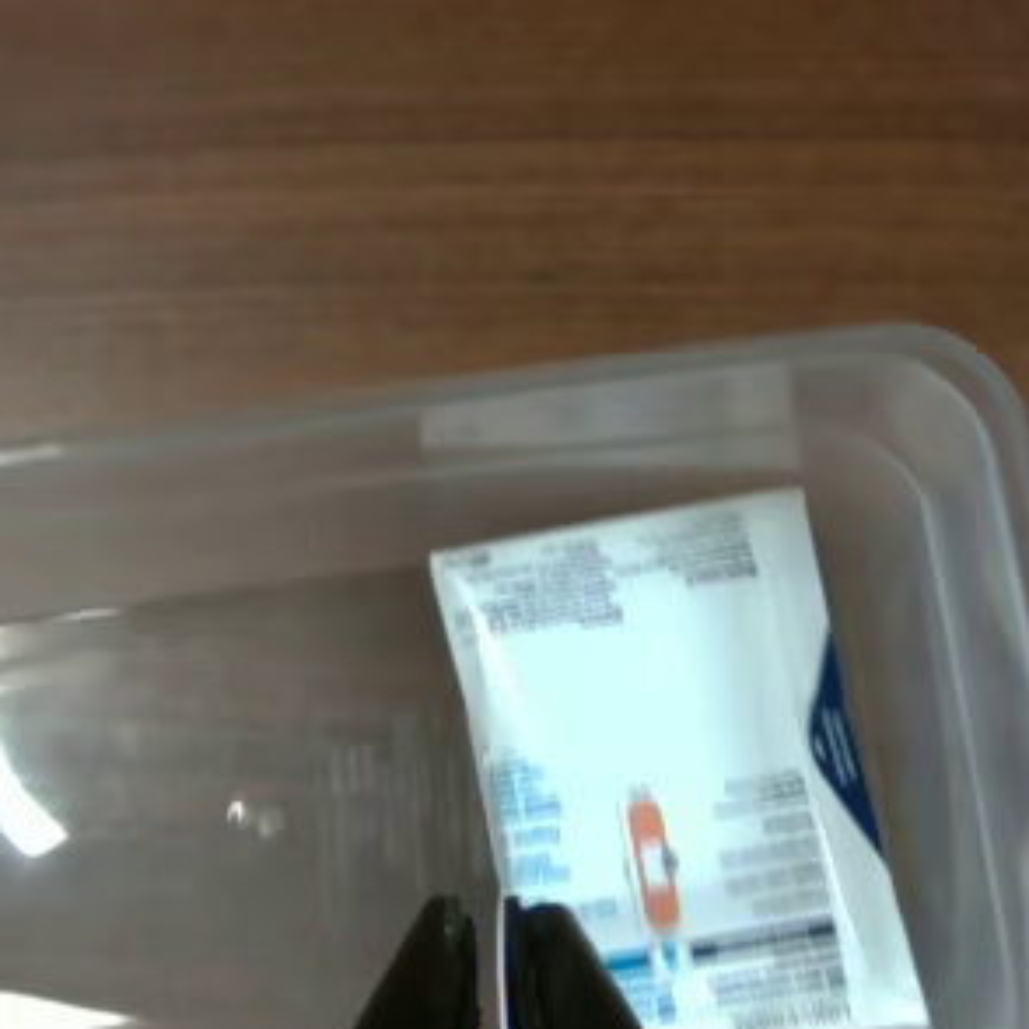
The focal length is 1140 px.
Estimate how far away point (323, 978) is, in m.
0.262
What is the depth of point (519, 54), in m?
0.313
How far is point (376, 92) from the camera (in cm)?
31.5
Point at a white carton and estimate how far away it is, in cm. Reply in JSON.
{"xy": [642, 624], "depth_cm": 23.1}
